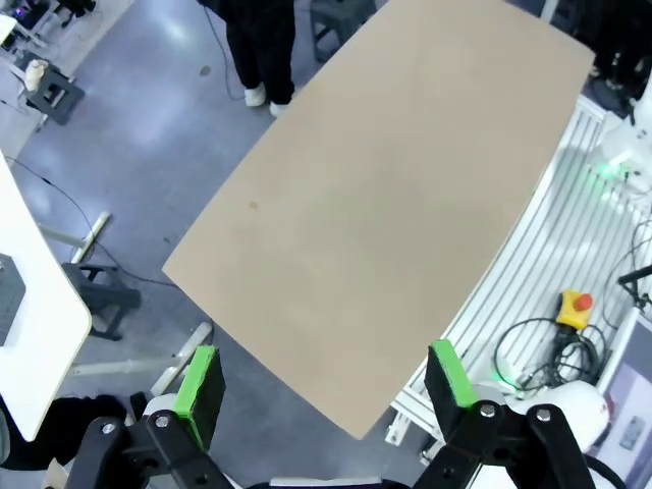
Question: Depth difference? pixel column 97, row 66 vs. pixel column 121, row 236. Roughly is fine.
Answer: around 45 cm

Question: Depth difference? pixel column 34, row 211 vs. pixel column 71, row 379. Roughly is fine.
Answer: around 35 cm

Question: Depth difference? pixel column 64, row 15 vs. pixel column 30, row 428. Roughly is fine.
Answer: around 165 cm

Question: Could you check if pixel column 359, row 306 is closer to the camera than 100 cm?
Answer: yes

